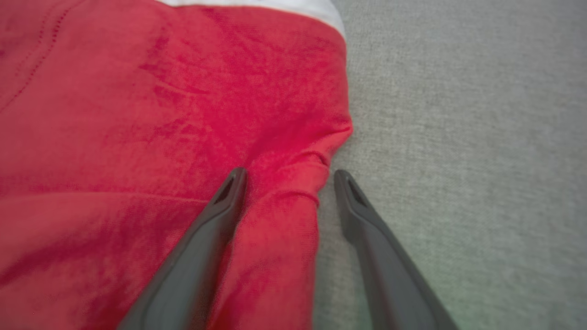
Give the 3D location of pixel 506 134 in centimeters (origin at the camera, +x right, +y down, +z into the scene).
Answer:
(9.7, -1.3, 9.8)

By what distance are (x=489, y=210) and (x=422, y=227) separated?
1.07 inches

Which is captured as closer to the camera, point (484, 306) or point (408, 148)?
point (484, 306)

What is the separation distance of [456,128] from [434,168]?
2.5 cm

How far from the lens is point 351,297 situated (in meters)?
0.08

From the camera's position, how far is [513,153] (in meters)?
0.09

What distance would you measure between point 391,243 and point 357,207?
0.056 ft

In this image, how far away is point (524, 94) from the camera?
0.11 meters

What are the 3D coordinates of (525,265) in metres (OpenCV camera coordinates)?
(0.082, 0.036, 0.074)

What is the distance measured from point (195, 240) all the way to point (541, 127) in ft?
0.50

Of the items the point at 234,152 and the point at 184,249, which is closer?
the point at 184,249

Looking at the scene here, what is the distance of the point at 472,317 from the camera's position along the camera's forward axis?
70 mm

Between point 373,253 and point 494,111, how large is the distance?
0.10 metres

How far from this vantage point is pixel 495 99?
10.7 cm

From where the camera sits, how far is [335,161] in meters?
0.10

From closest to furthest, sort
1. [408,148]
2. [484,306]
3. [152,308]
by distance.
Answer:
[152,308] < [484,306] < [408,148]

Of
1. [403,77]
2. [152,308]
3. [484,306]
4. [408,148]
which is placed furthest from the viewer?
[403,77]

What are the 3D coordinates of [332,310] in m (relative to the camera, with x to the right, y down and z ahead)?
(0.014, 0.051, 0.076)

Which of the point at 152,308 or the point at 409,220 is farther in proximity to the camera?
the point at 409,220

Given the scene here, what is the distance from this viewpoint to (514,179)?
88 mm

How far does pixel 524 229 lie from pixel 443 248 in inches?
1.28

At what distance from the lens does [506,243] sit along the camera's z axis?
7.8 cm

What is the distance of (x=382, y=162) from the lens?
0.322 ft
